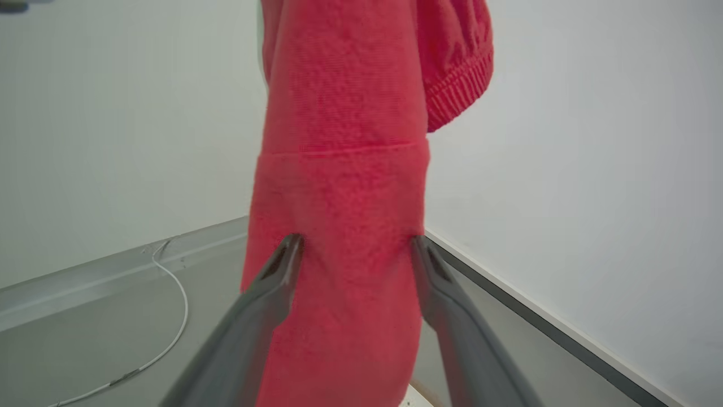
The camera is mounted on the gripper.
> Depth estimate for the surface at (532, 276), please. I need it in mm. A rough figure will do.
547 millimetres.
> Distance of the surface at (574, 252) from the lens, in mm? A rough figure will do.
480 millimetres.
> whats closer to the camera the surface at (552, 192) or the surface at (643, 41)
The surface at (643, 41).
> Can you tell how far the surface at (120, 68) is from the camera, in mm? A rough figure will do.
418 millimetres.
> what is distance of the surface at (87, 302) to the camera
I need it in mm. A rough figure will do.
495 millimetres.
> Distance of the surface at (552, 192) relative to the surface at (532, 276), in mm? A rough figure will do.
173 millimetres.
